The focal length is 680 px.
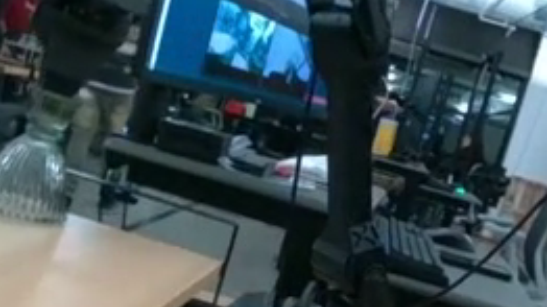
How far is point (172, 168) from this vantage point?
3.714 ft

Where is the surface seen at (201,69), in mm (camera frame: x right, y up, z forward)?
(-121, 143, 1209)

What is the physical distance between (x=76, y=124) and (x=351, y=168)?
0.997 feet

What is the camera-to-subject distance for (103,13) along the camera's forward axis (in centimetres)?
49.7

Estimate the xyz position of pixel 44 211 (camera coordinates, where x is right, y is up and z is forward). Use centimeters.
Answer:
(-16.2, -4.3, 50.5)

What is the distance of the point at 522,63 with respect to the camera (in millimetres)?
4839

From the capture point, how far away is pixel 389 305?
781 millimetres

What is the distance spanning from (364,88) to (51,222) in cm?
33.4

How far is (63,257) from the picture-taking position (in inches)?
17.13

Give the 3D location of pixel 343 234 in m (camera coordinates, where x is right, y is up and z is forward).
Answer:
(0.079, -0.091, 0.748)

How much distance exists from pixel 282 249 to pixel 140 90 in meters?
0.368

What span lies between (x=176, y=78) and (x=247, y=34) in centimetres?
19.9

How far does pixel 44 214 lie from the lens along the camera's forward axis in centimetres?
50.5

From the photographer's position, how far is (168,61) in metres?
1.139

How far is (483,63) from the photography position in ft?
15.348

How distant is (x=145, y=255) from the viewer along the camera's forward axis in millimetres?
491

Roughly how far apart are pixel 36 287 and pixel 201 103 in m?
0.878
